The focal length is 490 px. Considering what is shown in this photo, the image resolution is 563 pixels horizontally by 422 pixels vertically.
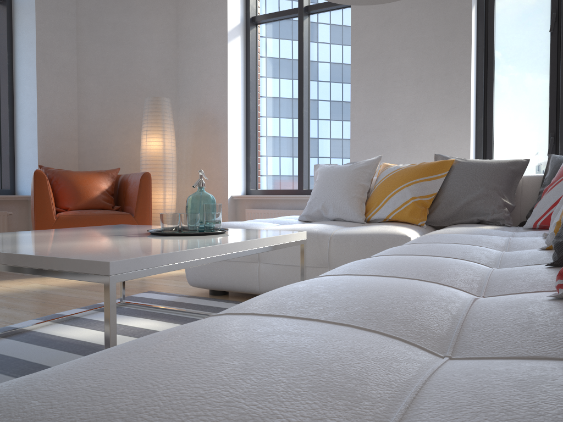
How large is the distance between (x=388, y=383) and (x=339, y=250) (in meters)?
1.98

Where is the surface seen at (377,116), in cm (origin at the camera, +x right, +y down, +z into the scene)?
(83, -81, 420)

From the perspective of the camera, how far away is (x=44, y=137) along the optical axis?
4.60 m

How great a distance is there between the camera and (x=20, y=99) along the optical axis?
464 cm

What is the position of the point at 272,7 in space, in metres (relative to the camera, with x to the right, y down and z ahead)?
(-0.09, -2.15, 5.16)

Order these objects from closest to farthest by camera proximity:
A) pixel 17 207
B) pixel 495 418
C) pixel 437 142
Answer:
pixel 495 418
pixel 437 142
pixel 17 207

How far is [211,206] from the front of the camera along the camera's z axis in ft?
6.40

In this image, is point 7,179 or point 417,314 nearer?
point 417,314

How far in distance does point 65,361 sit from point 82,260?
0.74m

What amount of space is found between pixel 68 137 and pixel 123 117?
572 mm

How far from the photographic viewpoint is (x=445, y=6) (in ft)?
12.8

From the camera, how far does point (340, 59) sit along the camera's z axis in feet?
15.9

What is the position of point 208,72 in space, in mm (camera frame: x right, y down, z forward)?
(-748, -1426, 5009)

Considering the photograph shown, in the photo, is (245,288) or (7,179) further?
(7,179)

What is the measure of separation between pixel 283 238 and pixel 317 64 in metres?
3.45

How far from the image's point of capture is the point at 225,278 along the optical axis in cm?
276

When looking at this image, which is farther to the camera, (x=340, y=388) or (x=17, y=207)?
(x=17, y=207)

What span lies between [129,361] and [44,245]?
3.83 ft

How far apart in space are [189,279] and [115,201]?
200 centimetres

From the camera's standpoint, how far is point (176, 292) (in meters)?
3.03

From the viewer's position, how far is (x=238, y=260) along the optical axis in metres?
2.71

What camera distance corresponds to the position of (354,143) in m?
4.30

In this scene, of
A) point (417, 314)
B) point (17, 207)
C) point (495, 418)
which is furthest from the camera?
point (17, 207)
